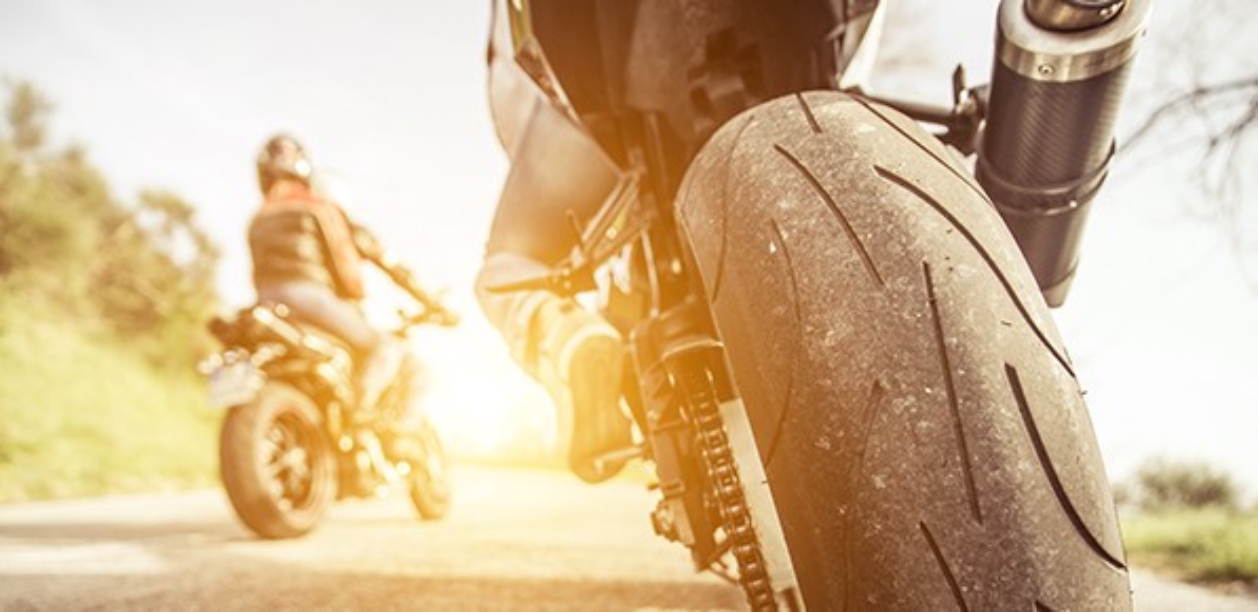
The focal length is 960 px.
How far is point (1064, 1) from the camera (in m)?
1.465
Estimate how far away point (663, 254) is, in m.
1.775
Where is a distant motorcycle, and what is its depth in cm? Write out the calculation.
Position in the image: (315, 423)
Opposite edges: (203, 366), (448, 492)
Size in the image = sqrt((448 - 203)^2 + (492 - 366)^2) = 276 px
True size ≈ 117.6 cm
Distance = focal length * true size / size in the image = 960 * 117.6 / 276 = 409.0 cm
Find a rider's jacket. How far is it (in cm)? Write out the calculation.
Position in the image: (305, 241)
Opposite edges: (258, 209), (361, 283)
Size in the image = sqrt((361 - 258)^2 + (283 - 209)^2) = 127 px
True size ≈ 60.0 cm
Distance = focal length * true size / size in the image = 960 * 60.0 / 127 = 453.5 cm
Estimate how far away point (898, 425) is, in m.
1.276
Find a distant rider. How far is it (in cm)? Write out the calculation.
Position in the image: (317, 260)
Opposite edges: (262, 146), (378, 397)
Size in the image = sqrt((378 - 262)^2 + (397 - 146)^2) = 277 px
True size ≈ 131.7 cm
Distance = focal length * true size / size in the image = 960 * 131.7 / 277 = 456.4 cm
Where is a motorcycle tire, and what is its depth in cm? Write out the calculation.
Position in the image: (277, 463)
Opposite edges: (269, 385), (286, 537)
Size in the image = sqrt((286 - 269)^2 + (537 - 385)^2) = 153 px
True size ≈ 61.6 cm
Distance = focal length * true size / size in the image = 960 * 61.6 / 153 = 386.5 cm
